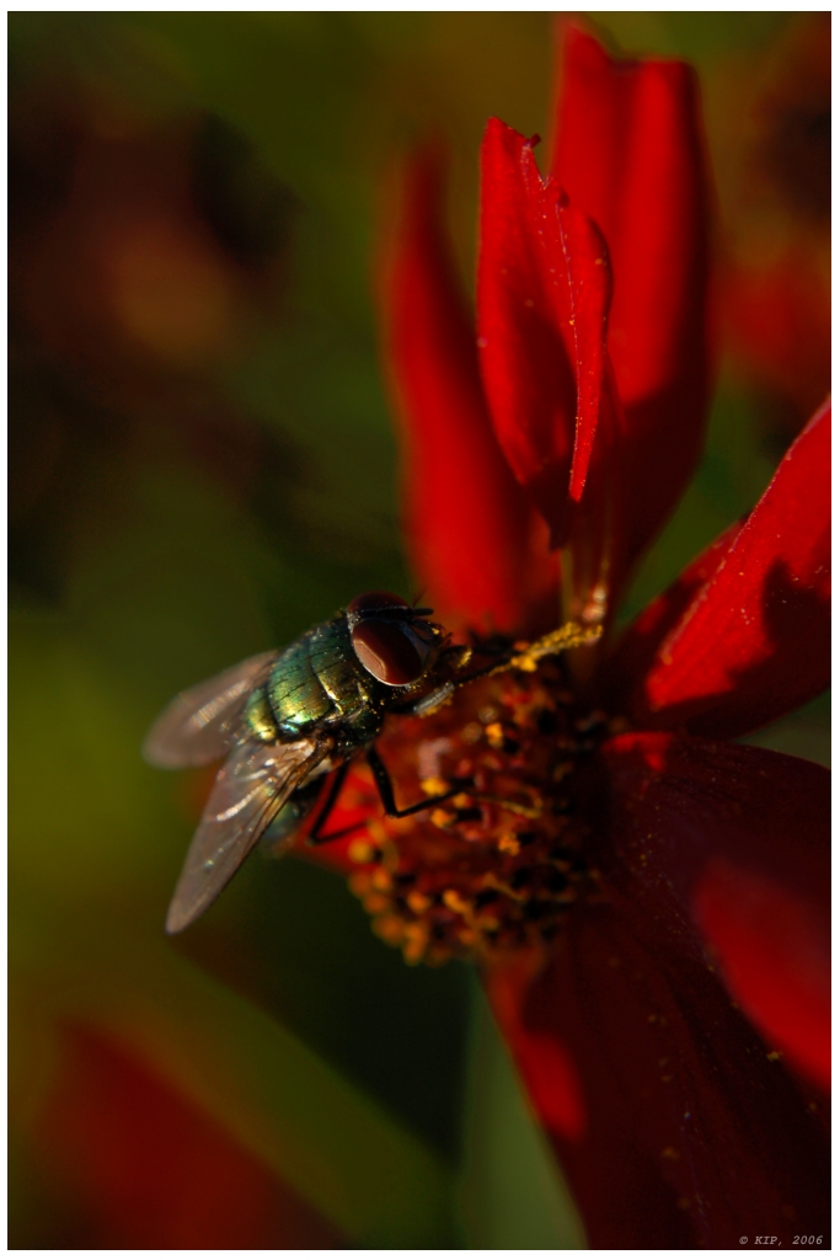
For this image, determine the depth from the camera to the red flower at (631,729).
3.8 centimeters.
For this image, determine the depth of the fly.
3.9 centimeters.
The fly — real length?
1.1 centimeters.
